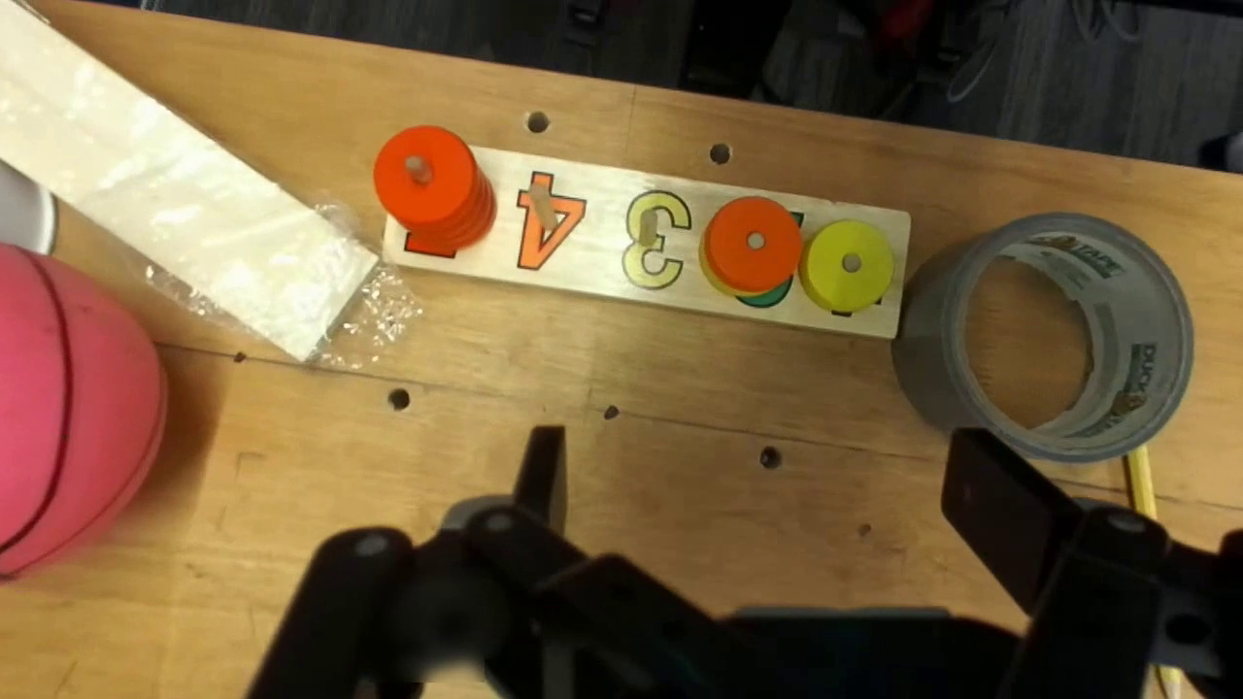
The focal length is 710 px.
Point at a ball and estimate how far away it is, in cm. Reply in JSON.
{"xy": [83, 389], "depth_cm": 23.6}
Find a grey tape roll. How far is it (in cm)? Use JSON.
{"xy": [1111, 275], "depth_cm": 27.3}
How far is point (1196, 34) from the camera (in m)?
1.248
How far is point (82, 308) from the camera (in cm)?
24.4
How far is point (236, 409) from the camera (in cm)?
30.2
